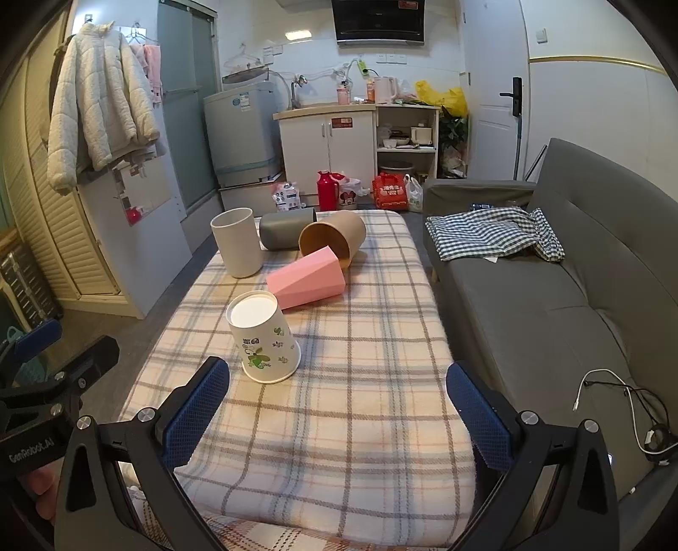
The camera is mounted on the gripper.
**Question:** What's the straight distance from the spot at (417,382) over to the spot at (479,387) in centimeters?
**Answer:** 18.6 cm.

**Question:** What distance separates the spot at (412,258) from the camera in centimeters?
**Answer:** 43.5 cm.

**Question:** Where along the depth axis is the spot at (523,153), counting from the camera in centimeters?
**Answer:** 102.1 cm.

